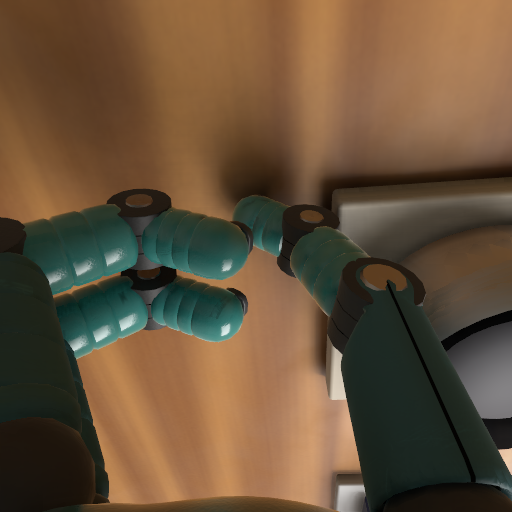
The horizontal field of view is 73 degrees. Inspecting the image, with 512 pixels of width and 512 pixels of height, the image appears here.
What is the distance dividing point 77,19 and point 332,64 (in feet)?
0.252

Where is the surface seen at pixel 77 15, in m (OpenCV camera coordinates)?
(-0.052, -0.070, 0.101)

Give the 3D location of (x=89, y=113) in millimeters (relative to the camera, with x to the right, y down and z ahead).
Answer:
(-56, -48, 116)

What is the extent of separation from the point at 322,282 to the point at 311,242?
14 millimetres

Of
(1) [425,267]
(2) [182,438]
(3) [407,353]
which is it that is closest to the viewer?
(3) [407,353]

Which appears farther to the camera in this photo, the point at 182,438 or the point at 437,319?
the point at 182,438

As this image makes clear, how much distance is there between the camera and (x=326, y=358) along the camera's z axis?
0.175m

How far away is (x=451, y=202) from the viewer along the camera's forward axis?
0.375 feet

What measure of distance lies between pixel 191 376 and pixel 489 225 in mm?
156

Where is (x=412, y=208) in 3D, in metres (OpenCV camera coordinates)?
(0.053, -0.016, 0.116)

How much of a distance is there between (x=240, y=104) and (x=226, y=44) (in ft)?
0.056

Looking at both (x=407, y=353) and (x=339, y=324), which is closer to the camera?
(x=407, y=353)

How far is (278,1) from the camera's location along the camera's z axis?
0.320ft

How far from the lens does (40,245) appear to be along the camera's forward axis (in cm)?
7.2

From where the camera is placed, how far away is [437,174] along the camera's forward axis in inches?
4.87

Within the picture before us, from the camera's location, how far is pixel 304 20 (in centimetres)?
10.0

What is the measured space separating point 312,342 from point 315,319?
0.051ft

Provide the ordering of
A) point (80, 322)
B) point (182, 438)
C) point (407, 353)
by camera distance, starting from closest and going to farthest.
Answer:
point (407, 353), point (80, 322), point (182, 438)

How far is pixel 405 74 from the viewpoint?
0.350 feet

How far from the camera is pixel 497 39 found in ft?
0.331

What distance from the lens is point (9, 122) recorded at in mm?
118

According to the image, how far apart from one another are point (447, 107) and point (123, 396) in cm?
21.2

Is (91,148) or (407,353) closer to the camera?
(407,353)
